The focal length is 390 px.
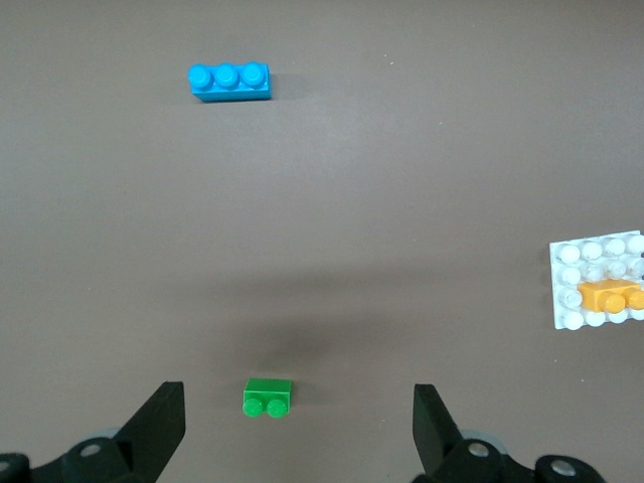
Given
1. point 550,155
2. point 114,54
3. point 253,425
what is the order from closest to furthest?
point 114,54, point 550,155, point 253,425

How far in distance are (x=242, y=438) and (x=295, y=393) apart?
0.105 metres

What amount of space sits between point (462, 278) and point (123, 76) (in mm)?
528

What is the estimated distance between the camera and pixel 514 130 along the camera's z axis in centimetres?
52.3

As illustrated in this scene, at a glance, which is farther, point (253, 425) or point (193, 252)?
point (253, 425)

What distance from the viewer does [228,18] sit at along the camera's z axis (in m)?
0.496

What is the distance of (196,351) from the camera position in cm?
55.0

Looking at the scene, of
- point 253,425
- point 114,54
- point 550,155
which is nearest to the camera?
point 114,54

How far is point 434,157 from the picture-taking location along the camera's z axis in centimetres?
52.5

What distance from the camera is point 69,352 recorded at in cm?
54.6

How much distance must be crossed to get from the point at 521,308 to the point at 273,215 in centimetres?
37.7

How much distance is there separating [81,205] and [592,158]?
699 millimetres

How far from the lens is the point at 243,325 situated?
547 mm

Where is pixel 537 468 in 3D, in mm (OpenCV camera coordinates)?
(57, 59, 103)

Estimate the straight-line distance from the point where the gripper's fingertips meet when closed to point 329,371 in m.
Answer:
0.413

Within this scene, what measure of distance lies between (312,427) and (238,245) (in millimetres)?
287

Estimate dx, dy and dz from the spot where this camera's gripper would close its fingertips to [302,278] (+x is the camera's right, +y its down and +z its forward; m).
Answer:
(-0.021, -0.018, 0.376)

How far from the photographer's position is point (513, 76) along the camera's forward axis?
51.4 centimetres

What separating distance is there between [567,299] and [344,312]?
0.310 m

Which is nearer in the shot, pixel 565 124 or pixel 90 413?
pixel 565 124

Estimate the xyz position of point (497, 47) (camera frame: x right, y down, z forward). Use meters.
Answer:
(0.227, -0.261, 0.509)

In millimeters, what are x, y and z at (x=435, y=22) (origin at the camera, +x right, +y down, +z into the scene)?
(143, -290, 503)

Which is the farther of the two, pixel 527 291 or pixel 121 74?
pixel 527 291

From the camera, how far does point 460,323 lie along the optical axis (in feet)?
1.824

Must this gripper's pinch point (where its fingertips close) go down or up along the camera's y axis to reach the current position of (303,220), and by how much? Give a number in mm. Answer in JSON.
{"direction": "up", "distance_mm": 96}

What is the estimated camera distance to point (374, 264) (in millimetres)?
541

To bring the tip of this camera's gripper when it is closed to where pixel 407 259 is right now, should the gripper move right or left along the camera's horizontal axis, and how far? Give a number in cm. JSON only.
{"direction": "right", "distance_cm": 12.4}
